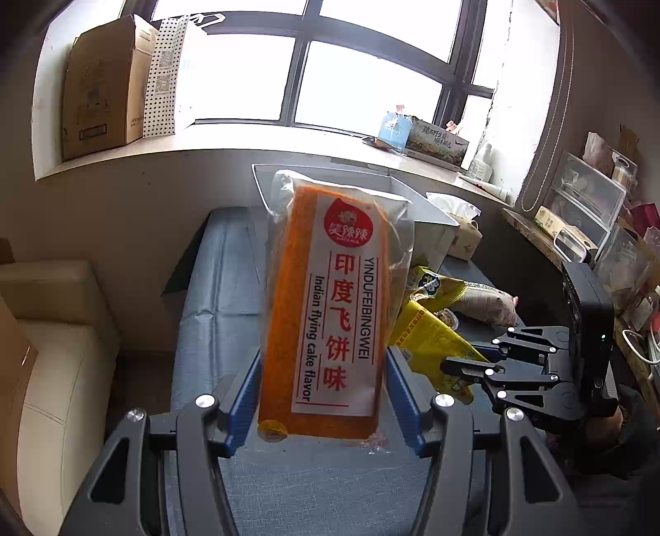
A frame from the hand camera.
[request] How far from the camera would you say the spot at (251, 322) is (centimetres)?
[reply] approx. 28.5 cm
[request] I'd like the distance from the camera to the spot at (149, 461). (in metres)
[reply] approx. 0.050 m
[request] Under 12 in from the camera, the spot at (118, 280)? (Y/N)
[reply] N
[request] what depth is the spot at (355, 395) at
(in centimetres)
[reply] approx. 10.3 cm
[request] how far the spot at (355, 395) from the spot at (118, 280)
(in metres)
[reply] approx. 0.712 m
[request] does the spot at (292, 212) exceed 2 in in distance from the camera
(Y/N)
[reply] Y
